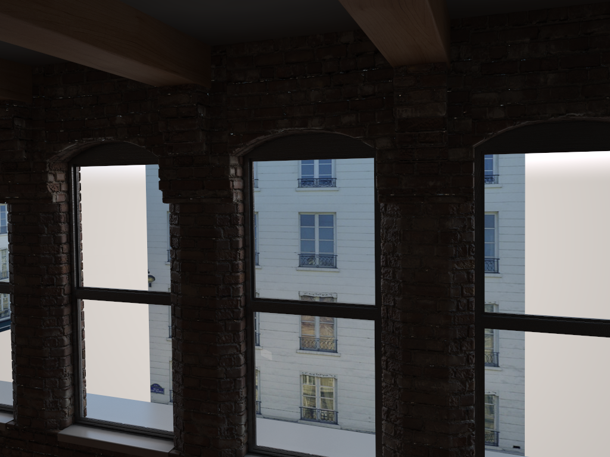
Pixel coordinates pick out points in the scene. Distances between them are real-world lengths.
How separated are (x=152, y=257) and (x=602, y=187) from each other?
2925mm

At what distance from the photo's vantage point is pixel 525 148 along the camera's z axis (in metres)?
2.94

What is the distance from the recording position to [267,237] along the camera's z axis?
11.6ft

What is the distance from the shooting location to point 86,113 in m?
3.68

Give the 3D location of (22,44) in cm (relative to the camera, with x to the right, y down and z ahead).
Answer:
(-123, -69, 230)

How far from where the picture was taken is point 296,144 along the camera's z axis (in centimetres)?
339

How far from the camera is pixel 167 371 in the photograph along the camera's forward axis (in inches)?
149

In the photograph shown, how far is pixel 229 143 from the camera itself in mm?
3323

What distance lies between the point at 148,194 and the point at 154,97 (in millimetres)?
721

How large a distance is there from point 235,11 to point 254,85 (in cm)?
61

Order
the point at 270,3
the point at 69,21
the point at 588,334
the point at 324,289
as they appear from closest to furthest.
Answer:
1. the point at 69,21
2. the point at 270,3
3. the point at 588,334
4. the point at 324,289

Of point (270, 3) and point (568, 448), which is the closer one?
point (270, 3)

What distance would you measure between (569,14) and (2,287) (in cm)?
442

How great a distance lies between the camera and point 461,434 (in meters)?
3.01

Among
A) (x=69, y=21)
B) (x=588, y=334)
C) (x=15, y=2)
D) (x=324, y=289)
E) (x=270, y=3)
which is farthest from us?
(x=324, y=289)

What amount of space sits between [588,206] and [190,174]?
2.37 meters

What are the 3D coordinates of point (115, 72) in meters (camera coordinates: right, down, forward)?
(-1.03, -0.72, 2.86)

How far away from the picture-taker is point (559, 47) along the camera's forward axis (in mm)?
2692

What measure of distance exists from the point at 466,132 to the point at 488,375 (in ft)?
4.64

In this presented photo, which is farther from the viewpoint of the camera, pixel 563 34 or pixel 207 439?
pixel 207 439

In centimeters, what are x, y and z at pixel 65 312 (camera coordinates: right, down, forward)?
(-180, 82, 397)

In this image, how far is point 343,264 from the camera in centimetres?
335

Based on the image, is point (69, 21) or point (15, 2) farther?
point (69, 21)
